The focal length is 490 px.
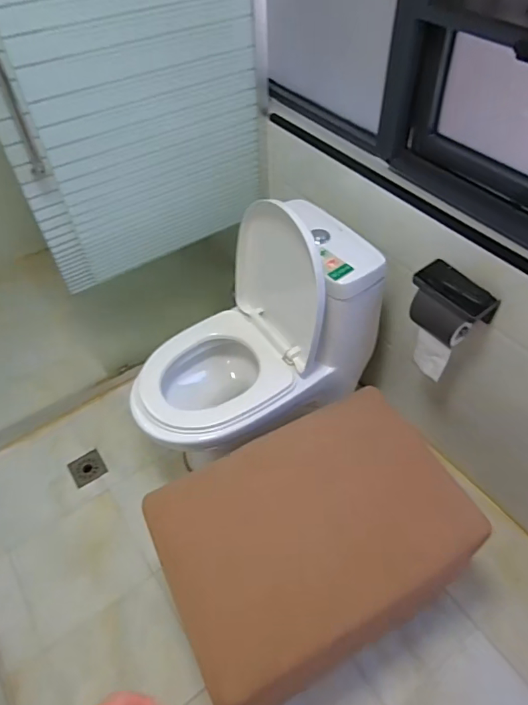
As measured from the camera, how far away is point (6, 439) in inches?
64.53

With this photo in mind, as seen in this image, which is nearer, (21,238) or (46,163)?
(46,163)

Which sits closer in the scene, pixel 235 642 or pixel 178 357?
pixel 235 642

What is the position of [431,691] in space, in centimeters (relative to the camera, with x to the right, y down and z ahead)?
(40.0, 80.8, 117.3)

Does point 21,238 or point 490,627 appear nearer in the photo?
point 490,627

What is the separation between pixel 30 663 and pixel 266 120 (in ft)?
5.088

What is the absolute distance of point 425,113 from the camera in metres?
1.073

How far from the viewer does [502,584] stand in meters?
1.298

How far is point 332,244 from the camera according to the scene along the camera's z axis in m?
1.208

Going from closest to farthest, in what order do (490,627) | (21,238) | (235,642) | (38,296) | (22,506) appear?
(235,642), (490,627), (22,506), (38,296), (21,238)

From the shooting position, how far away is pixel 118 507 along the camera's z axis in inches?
58.00

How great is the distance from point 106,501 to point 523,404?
3.938ft

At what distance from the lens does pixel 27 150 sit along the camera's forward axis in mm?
1064

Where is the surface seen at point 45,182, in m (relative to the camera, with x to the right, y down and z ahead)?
(-0.533, -0.416, 1.187)

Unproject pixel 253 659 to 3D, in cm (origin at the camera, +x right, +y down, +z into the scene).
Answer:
(-1.8, 52.9, 85.7)

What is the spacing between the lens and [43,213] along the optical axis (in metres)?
1.237

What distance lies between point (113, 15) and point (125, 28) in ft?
0.120

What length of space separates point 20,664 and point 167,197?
4.141ft

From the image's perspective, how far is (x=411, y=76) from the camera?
1.022 meters

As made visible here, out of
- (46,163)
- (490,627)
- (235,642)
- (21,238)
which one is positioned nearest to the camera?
(235,642)

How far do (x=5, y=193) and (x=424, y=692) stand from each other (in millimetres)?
2408

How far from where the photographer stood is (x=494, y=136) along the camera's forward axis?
3.543 feet

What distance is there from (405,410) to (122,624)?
37.94 inches
